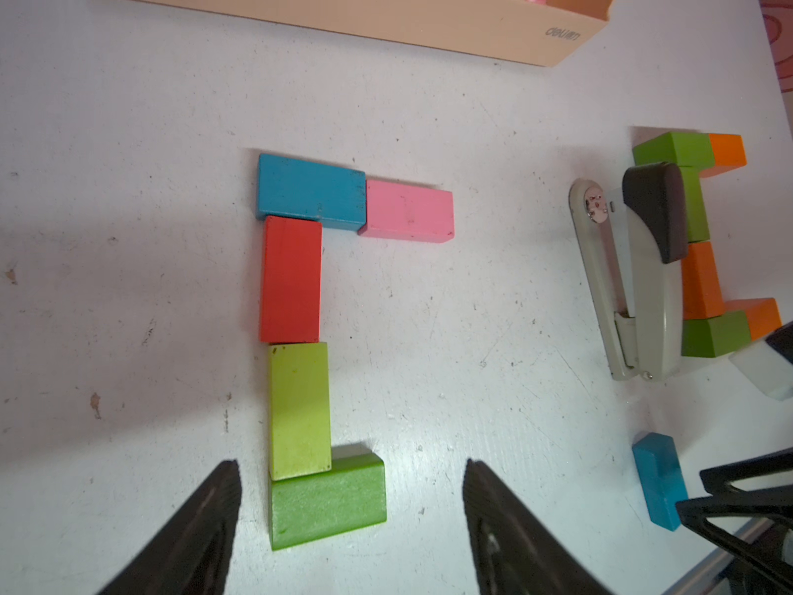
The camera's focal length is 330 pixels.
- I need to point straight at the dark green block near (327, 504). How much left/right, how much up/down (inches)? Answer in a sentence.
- Adjust 0.4 inches to the left and 2.9 inches down.
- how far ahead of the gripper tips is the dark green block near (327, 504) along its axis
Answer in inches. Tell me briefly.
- 1.6 inches in the pointing direction.
